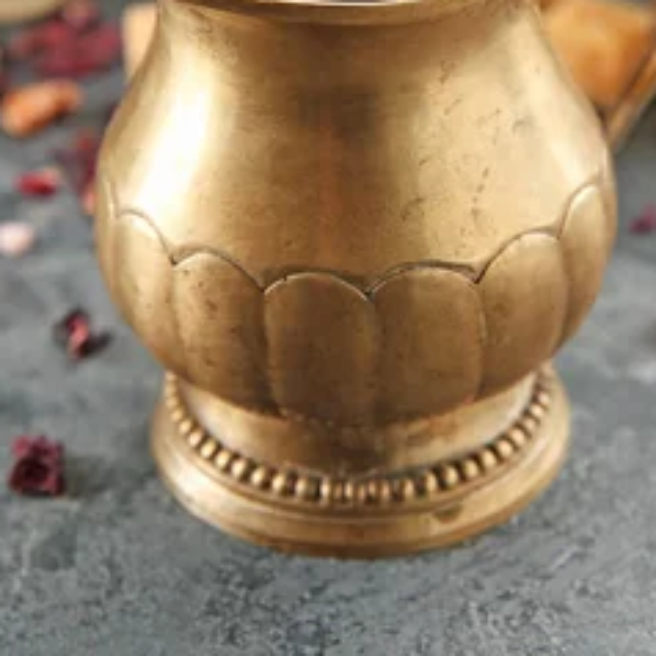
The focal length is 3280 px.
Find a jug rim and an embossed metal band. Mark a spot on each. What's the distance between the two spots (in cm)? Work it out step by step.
Jug rim: pixel (307, 6), depth ≈ 44.8 cm
Embossed metal band: pixel (381, 483), depth ≈ 49.8 cm
Offset across the image ≈ 7.2 cm
Depth offset = 49.8 − 44.8 = 5.0 cm
Total distance = √(offset across the image² + depth offset²) = √(7.2² + 5.0²) = 8.8 cm
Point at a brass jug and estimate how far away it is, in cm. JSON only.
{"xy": [362, 180], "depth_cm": 46.7}
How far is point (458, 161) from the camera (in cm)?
47.1
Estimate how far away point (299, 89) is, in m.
0.465
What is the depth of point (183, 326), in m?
0.480
